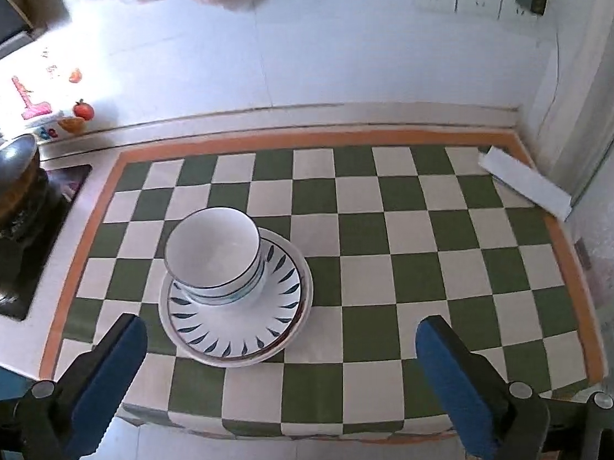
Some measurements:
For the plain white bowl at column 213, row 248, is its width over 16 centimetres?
no
